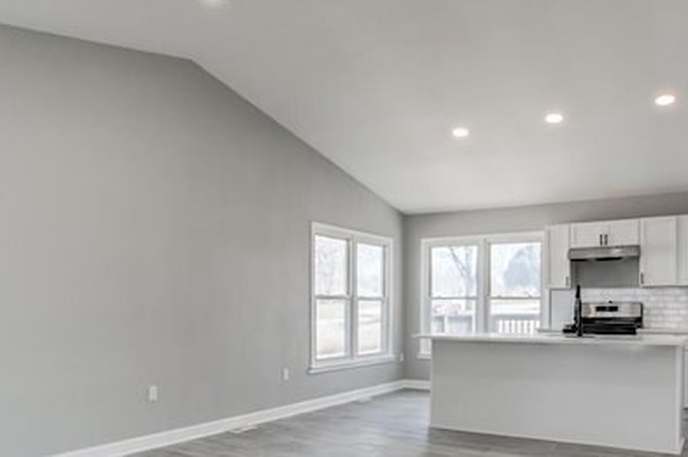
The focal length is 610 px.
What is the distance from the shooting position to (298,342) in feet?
21.4

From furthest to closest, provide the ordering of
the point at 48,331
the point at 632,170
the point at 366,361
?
the point at 366,361 → the point at 632,170 → the point at 48,331

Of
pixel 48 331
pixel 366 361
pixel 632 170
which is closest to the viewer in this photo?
pixel 48 331

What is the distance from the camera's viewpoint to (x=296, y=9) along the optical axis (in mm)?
4336

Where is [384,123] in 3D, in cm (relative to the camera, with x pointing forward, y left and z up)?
(609, -40, 101)

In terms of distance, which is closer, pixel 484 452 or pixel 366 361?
pixel 484 452

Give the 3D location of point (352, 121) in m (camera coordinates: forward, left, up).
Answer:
(6.15, -0.09, 1.04)

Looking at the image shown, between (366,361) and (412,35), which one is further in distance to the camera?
(366,361)

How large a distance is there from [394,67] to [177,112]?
1892mm

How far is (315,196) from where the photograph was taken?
6.98 m

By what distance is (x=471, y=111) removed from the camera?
560 cm

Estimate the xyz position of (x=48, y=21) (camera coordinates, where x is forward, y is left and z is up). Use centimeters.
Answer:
(434, 197, 136)

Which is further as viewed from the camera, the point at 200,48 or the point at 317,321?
the point at 317,321

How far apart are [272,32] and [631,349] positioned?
12.2 ft

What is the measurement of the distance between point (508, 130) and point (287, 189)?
2331mm

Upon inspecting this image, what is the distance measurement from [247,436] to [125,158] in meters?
2.54

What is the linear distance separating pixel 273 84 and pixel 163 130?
3.46 feet

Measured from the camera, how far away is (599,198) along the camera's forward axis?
7224 mm

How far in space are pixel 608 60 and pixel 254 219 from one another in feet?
11.3

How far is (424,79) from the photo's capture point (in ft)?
16.9

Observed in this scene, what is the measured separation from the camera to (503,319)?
25.9ft

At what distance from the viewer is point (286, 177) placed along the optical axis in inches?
258

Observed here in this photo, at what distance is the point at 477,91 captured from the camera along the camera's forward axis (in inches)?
207
